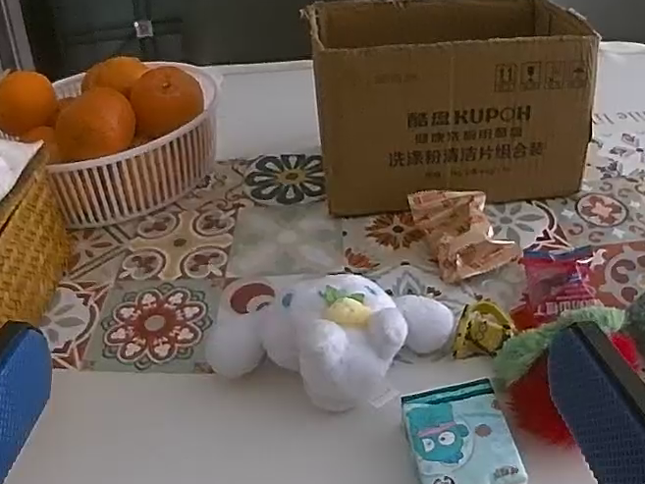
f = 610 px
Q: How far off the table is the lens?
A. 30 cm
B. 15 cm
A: A
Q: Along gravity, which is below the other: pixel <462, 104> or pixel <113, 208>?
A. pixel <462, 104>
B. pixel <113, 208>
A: B
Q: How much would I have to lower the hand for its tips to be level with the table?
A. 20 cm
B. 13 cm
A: A
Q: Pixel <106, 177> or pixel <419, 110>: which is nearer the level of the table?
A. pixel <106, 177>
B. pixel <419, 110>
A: A
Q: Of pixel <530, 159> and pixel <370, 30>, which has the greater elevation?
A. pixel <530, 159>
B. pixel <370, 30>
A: B
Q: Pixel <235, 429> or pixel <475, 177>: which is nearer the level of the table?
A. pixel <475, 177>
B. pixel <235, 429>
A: B
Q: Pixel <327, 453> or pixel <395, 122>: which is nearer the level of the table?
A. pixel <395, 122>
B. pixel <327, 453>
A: B
